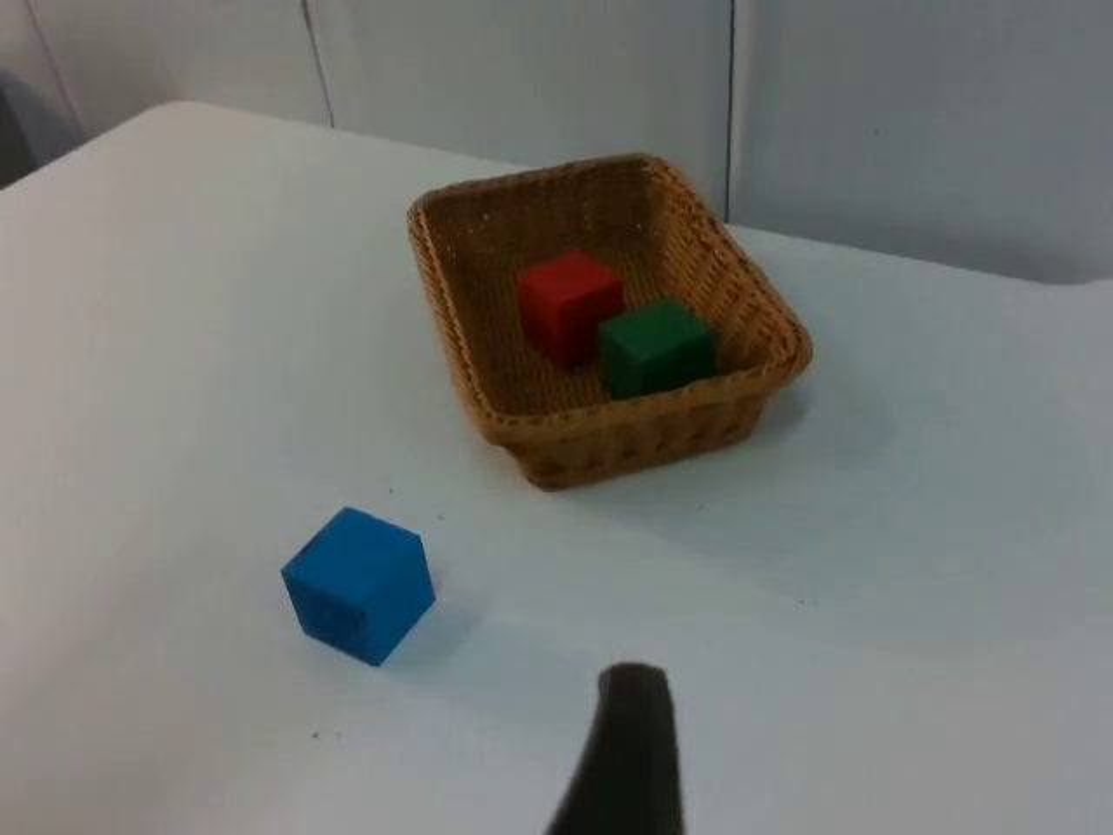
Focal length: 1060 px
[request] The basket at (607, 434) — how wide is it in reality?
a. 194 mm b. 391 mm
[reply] a
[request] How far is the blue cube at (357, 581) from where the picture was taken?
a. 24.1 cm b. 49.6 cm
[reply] b
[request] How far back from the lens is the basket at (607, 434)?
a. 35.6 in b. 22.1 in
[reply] b
